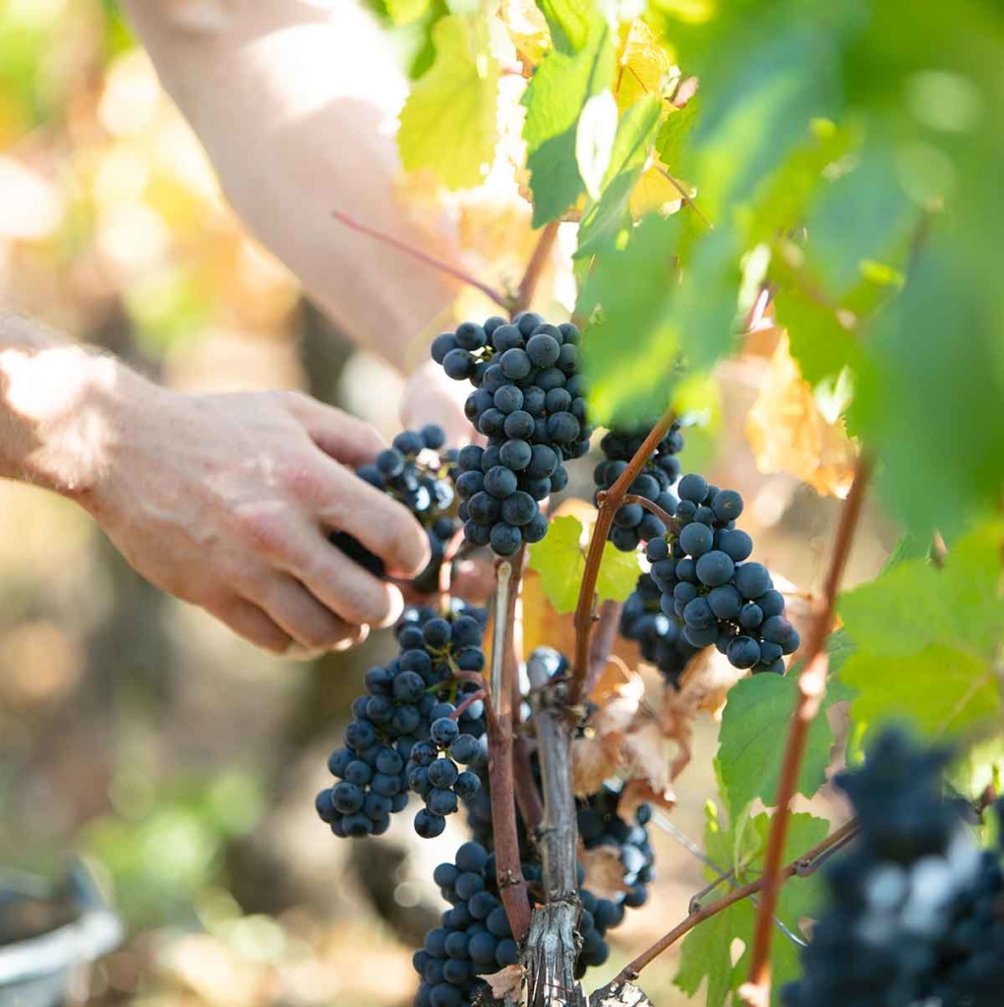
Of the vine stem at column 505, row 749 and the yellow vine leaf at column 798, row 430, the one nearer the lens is the vine stem.
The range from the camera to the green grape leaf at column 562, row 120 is 83 centimetres.
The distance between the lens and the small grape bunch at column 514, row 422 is 85 centimetres.
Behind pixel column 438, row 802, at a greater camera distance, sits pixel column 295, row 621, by 26 centimetres.
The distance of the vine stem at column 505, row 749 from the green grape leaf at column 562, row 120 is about 31 centimetres.
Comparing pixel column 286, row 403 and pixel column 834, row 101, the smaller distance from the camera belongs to pixel column 834, row 101.
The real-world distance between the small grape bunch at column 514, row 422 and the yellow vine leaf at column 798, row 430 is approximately 26 centimetres.
